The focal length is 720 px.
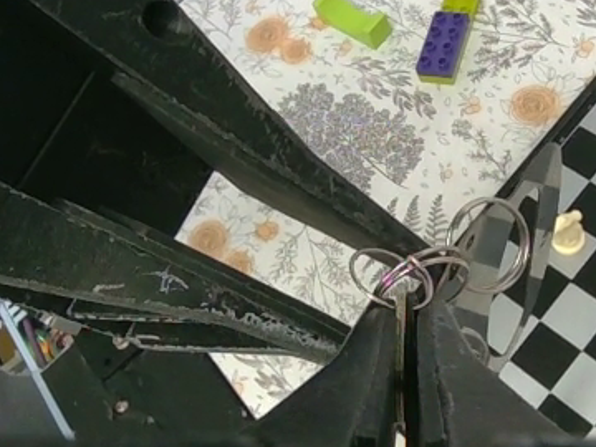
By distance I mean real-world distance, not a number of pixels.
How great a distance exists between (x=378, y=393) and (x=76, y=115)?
10.3 cm

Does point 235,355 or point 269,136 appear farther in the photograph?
point 235,355

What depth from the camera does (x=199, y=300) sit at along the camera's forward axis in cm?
14.5

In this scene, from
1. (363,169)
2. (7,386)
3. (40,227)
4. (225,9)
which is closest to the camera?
(40,227)

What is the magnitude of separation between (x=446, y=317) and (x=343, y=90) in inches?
21.47

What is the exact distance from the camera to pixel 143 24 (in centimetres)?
14.2

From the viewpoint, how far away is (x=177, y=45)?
145mm

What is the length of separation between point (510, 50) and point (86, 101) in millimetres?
509

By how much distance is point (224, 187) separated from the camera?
0.656 m

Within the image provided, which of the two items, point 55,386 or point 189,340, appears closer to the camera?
point 189,340

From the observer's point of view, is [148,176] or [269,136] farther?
[148,176]

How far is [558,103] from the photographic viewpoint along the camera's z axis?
565 millimetres

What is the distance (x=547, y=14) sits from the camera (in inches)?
23.77

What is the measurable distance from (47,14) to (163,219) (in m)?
0.070

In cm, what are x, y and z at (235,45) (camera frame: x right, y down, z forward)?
(-5.8, -17.6, 72.5)

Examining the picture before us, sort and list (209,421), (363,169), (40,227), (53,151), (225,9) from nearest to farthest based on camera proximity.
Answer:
(40,227), (53,151), (209,421), (363,169), (225,9)

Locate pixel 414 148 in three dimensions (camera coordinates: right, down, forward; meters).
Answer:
(0.100, -0.064, 0.599)

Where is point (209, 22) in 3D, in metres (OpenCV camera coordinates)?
(-0.087, -0.205, 0.751)

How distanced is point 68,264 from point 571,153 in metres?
0.459

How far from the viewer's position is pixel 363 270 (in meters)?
0.570

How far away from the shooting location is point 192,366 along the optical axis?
1.945ft

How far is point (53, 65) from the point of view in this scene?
158 millimetres
